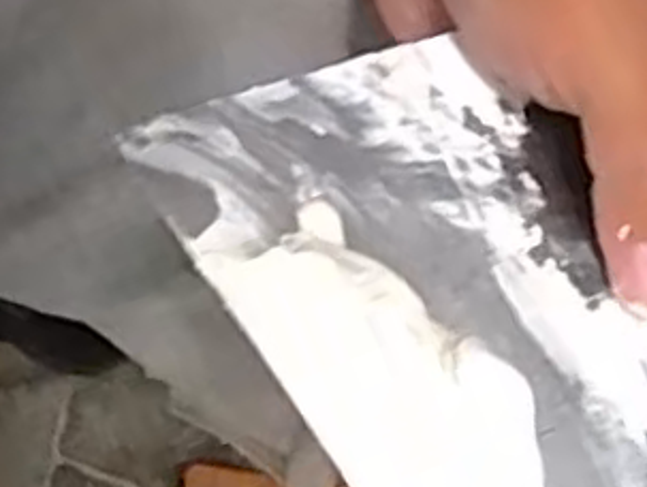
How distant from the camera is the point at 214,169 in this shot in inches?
9.81

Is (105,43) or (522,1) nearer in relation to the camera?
(522,1)

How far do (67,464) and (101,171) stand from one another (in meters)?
0.356

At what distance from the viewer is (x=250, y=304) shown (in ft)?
0.771

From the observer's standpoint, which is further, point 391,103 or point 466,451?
point 391,103

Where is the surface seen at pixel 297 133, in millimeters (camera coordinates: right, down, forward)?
(-5, -22, 257)

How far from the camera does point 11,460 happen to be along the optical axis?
71.5cm

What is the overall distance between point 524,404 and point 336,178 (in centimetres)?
6.2

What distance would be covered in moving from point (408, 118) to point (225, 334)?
0.138 m

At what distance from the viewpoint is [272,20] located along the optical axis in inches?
14.60

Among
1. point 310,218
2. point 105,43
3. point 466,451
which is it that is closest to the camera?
point 466,451

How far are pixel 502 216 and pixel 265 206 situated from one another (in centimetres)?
4.9

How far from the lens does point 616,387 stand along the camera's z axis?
24.1 centimetres

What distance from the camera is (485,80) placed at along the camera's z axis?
0.892 feet

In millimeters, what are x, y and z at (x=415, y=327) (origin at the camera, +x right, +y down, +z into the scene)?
(17, 15, 229)

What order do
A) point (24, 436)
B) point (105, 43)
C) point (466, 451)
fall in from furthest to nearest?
1. point (24, 436)
2. point (105, 43)
3. point (466, 451)

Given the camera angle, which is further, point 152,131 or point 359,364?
point 152,131

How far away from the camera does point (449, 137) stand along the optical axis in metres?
0.264

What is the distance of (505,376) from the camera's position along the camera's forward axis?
222 millimetres

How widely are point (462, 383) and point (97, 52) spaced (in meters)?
0.219

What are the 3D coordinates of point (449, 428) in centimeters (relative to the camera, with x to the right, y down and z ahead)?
(2.3, 3.3, 22.2)

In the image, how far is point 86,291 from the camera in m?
0.411

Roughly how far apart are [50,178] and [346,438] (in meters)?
0.211
